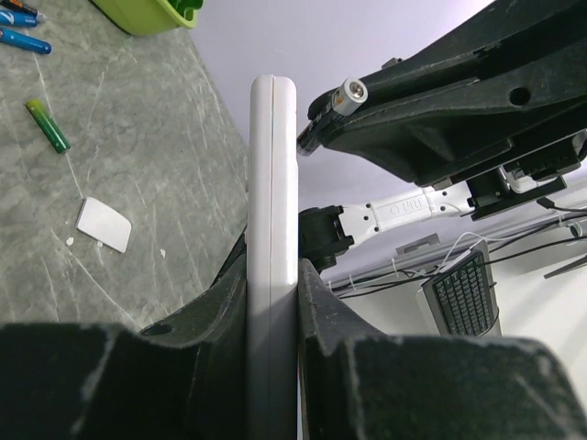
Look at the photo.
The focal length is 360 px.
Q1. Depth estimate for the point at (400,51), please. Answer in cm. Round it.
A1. 69cm.

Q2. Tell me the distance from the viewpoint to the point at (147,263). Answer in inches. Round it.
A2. 14in.

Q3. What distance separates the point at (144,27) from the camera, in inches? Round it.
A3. 18in.

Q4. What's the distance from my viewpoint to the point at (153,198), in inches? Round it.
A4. 15in.

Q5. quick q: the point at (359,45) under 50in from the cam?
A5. Yep.

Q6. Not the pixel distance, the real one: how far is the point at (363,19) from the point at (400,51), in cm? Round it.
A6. 9cm.

